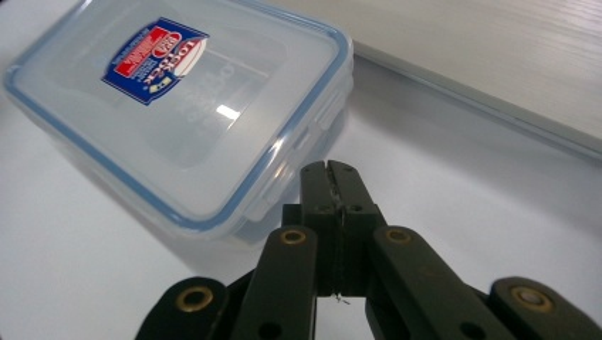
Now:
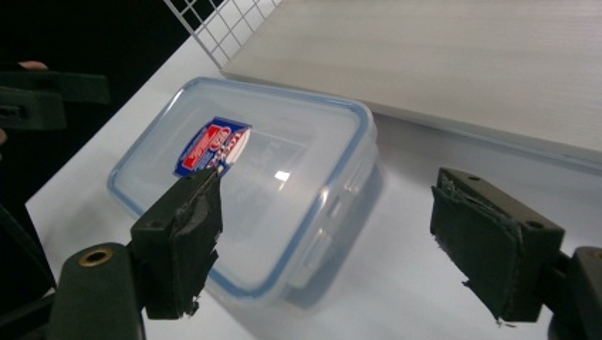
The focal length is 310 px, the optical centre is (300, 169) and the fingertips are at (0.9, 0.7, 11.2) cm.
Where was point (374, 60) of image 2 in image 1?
out of view
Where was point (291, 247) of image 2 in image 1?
[250, 178]
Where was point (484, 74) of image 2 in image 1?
[460, 26]
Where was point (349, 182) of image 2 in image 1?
[321, 114]
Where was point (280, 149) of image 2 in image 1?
[243, 67]
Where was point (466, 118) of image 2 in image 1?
[434, 68]
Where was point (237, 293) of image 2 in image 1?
[181, 222]
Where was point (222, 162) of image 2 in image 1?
[169, 73]
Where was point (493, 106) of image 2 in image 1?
[462, 61]
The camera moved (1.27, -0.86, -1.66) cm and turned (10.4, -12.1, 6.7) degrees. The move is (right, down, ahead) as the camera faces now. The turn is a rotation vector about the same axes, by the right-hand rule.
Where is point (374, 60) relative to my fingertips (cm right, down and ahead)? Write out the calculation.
In image 1: out of view, so can't triangulate
Estimated depth: about 26.6 cm
Right of the camera: about 6.4 cm
Down from the camera: about -9.5 cm
Offset = (right, down, depth) - fingertips = (6.4, -9.5, 26.6) - (0.9, 0.7, 11.2) = (5.5, -10.2, 15.4) cm
Between the fingers? no
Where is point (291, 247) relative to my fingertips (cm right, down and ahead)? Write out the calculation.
In image 1: (250, 178)
Lens distortion: small
Corrected for the turn = (250, 178) rotated by (-10.4, 12.1, -6.7) degrees = (320, 237)
Shift in x = 320 - 291 = 29 px
Pixels from centre = 320 - 300 = 20 px
Depth = (focal length * move right - pixels from centre * move ahead) / shift = (310 * 1.27 - 20 * (-1.66)) / 29 = (393.7 - (-33.2)) / 29 = 426.9 / 29 = 14.7 cm
Right of the camera = (x - centre x) * depth / focal length = (291 - 300) * 14.7 / 310 = -0.4 cm
Down from the camera = (y - centre y) * depth / focal length = (247 - 169) * 14.7 / 310 = 3.7 cm
Offset = (right, down, depth) - fingertips = (-0.4, 3.7, 14.7) - (0.9, 0.7, 11.2) = (-1.3, 3.0, 3.5) cm
Between the fingers? no
